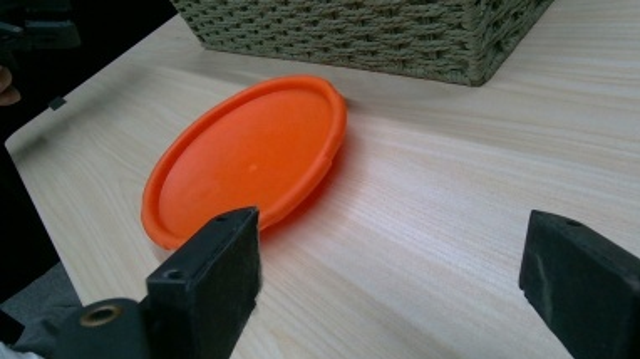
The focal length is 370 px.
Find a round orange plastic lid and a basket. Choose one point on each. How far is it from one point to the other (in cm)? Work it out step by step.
Round orange plastic lid: pixel (250, 156), depth ≈ 25.9 cm
Basket: pixel (444, 41), depth ≈ 21.5 cm
Offset in the image plane ≈ 14.2 cm
Depth offset = 25.9 - 21.5 = 4.4 cm
Straight-line distance = sqrt(offset in the image plane^2 + depth offset^2) = sqrt(14.2^2 + 4.4^2) = 14.9 cm
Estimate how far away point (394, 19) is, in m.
0.227
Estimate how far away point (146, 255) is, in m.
0.238
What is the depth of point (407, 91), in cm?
24.8
